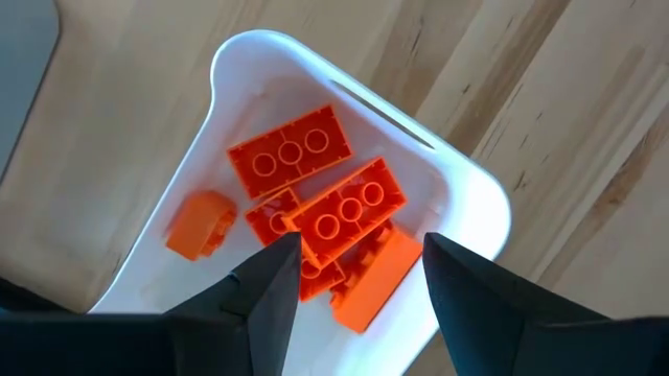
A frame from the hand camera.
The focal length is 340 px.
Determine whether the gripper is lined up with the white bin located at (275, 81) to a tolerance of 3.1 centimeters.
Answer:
No
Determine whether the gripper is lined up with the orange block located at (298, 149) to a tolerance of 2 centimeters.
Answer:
No
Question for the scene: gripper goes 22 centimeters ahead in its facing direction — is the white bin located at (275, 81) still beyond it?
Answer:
No
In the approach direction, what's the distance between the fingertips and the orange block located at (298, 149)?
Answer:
3.4 inches
